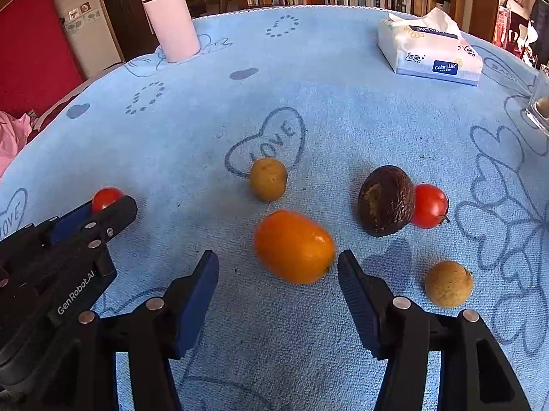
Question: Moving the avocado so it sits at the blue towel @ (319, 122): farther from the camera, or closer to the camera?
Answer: farther

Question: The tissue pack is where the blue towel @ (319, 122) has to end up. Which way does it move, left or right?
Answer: right

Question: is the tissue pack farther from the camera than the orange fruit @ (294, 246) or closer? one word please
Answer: farther

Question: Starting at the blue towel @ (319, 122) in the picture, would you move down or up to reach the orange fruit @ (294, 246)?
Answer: down

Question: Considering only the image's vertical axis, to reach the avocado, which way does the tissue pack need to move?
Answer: down

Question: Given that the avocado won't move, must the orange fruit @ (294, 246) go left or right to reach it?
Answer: right

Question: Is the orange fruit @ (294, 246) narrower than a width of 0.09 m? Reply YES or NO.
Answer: YES

